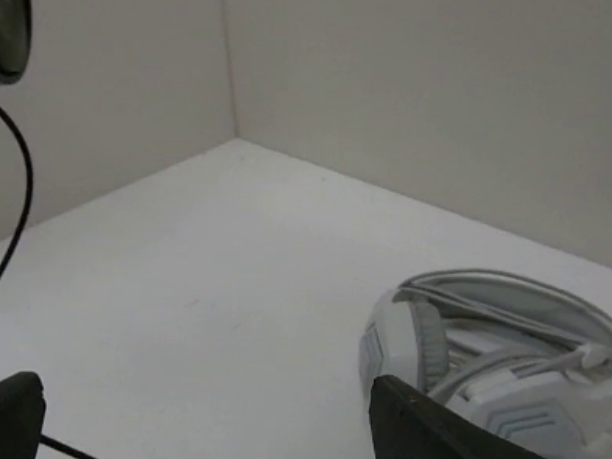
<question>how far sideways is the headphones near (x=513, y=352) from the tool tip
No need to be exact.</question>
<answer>It's 188mm to the right.</answer>
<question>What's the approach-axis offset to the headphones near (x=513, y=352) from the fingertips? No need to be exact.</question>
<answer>Still 151mm.</answer>
